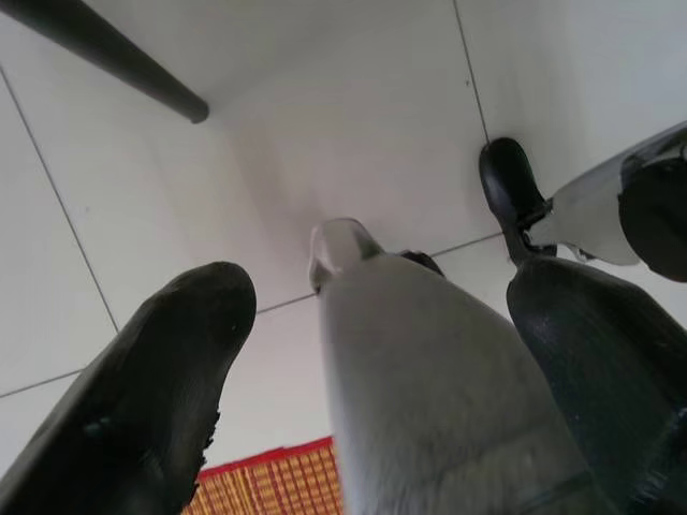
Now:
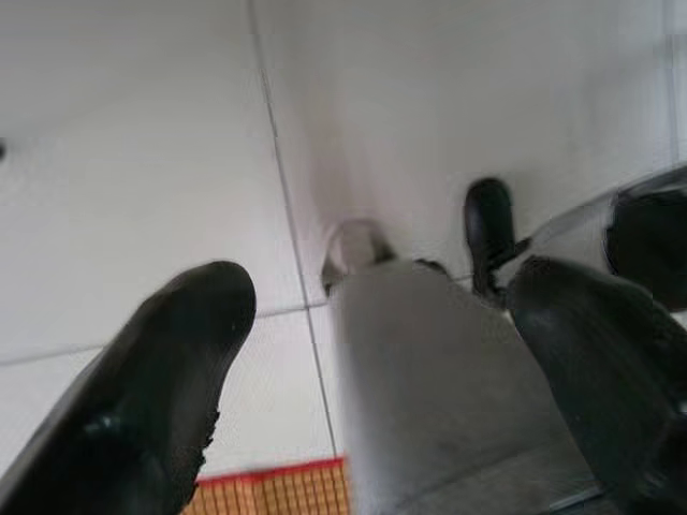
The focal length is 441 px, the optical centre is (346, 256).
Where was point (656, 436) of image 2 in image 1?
on the gripper
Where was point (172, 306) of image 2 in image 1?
on the gripper
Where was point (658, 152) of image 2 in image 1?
out of view
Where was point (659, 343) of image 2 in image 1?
on the gripper
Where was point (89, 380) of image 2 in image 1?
on the gripper
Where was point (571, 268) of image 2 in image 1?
on the gripper
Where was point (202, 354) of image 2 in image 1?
on the gripper
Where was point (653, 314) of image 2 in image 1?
on the gripper
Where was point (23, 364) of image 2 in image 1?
hidden
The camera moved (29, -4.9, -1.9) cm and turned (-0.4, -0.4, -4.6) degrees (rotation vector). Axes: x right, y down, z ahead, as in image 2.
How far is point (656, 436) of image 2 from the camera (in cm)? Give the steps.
Same point in image 1: it moves with the camera, so can't triangulate
Depth by eye ≈ 6.1 cm
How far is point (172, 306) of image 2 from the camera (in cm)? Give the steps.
Same point in image 1: it moves with the camera, so can't triangulate
Depth by eye ≈ 7.8 cm
